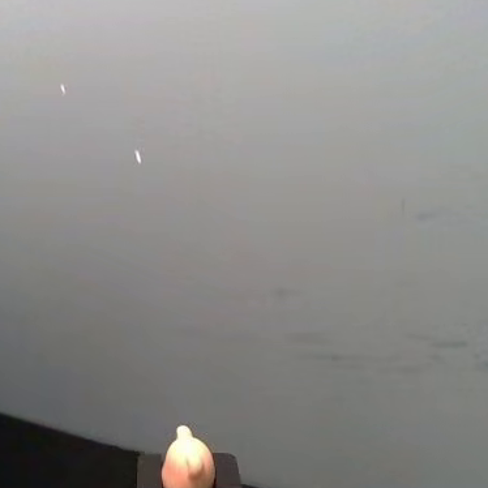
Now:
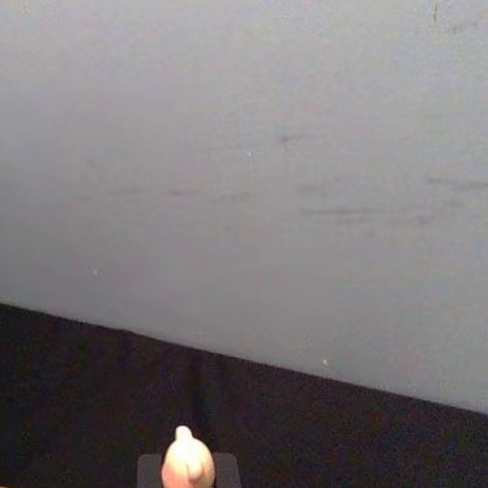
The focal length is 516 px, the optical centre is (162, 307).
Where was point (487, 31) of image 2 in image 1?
[446, 222]
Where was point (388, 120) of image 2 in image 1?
[371, 284]
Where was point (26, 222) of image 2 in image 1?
[46, 346]
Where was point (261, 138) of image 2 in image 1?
[261, 291]
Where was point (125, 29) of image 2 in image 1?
[140, 195]
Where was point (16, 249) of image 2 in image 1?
[35, 370]
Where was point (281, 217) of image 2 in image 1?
[282, 358]
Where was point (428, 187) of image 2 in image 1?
[411, 341]
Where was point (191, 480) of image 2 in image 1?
moved
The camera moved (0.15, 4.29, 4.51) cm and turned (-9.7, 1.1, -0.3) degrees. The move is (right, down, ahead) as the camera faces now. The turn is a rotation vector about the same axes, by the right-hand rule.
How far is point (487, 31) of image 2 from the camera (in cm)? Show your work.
In image 1: (446, 222)
Lens distortion: small
Corrected for the turn = (446, 222) rotated by (9.7, -1.1, 0.3) degrees = (446, 132)
Disparity in y = 132 − 31 = 101 px
Pixels from centre = 132 − 307 = -175 px
Depth = (focal length × move down − pixels from centre × move ahead) ÷ disparity = (516 × 4.29 − (-175) × 4.51) ÷ 101 = (2213.64 − (-789.25)) ÷ 101 = 3002.89 ÷ 101 = 29.7 cm
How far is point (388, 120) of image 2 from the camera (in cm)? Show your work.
In image 1: (371, 284)
Lens distortion: small
Corrected for the turn = (371, 284) rotated by (9.7, -1.1, 0.3) degrees = (364, 197)
Disparity in y = 197 − 120 = 77 px
Pixels from centre = 197 − 307 = -110 px
Depth = (focal length × move down − pixels from centre × move ahead) ÷ disparity = (516 × 4.29 − (-110) × 4.51) ÷ 77 = (2213.64 − (-496.1)) ÷ 77 = 2709.74 ÷ 77 = 35.2 cm
